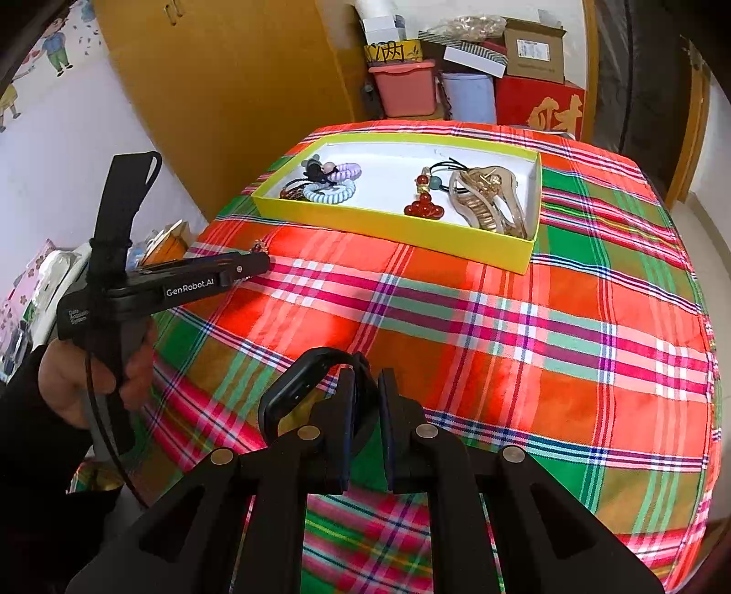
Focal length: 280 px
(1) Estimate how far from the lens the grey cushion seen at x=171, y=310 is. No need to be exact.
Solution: no grey cushion visible
